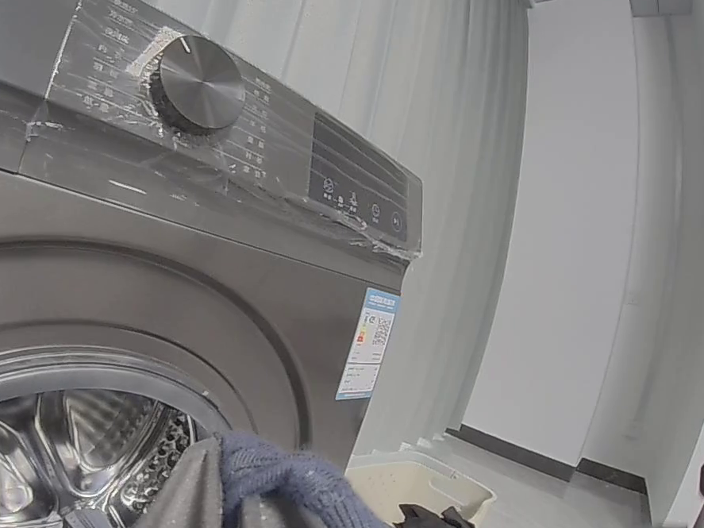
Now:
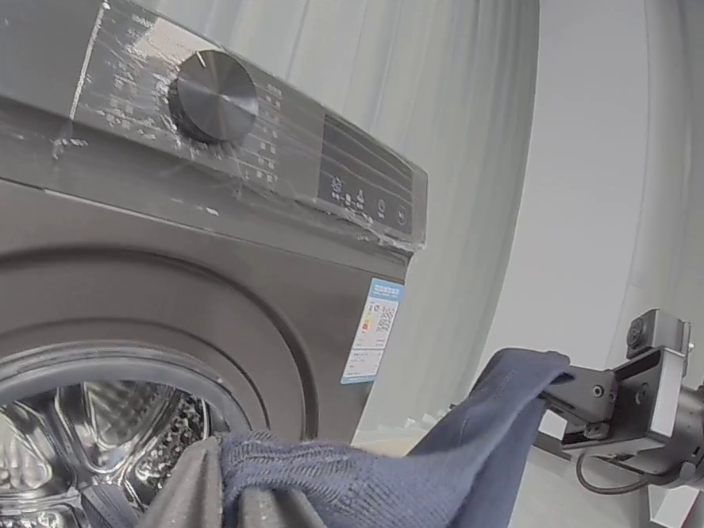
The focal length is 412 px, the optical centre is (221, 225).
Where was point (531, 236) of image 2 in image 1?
[524, 256]
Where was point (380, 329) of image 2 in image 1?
[376, 343]
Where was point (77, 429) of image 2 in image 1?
[59, 449]
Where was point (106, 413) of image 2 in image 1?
[90, 434]
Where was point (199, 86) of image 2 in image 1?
[183, 73]
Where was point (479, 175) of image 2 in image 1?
[472, 195]
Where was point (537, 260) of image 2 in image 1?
[531, 280]
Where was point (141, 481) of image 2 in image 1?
[126, 506]
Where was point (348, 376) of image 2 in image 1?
[343, 392]
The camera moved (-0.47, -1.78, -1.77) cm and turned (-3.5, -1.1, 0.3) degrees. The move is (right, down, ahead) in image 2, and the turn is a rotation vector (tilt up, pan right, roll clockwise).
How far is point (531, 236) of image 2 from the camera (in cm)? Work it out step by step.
Same point in image 1: (524, 256)
Lens distortion: too large to triangulate
Depth ~ 202.7 cm
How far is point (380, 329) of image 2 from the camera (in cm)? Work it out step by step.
Same point in image 1: (376, 343)
Lens distortion: too large to triangulate
Depth ~ 41.4 cm
